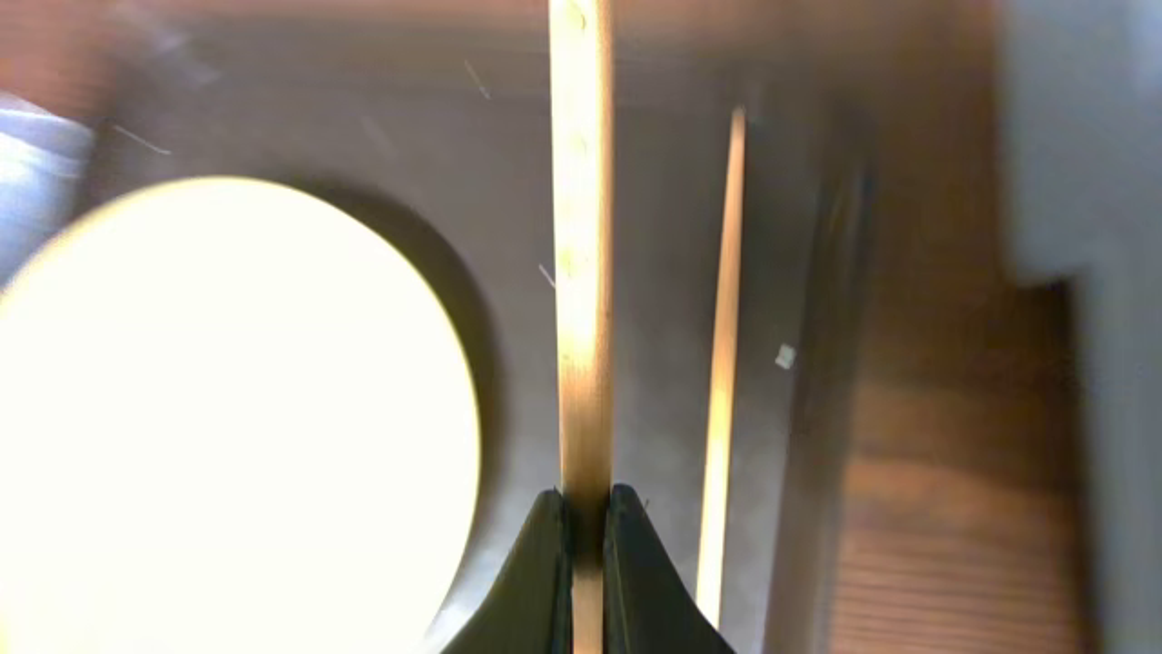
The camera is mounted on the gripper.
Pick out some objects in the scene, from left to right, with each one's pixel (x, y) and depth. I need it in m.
- white round plate: [235, 416]; 0.224 m
- dark gray tray: [436, 140]; 0.239 m

